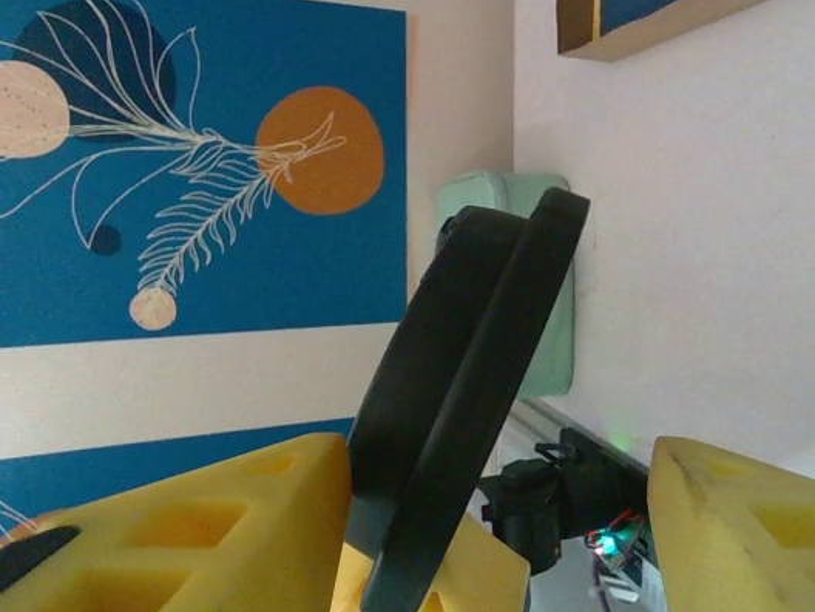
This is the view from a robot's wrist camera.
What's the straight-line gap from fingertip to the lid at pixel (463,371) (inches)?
0.7 inches
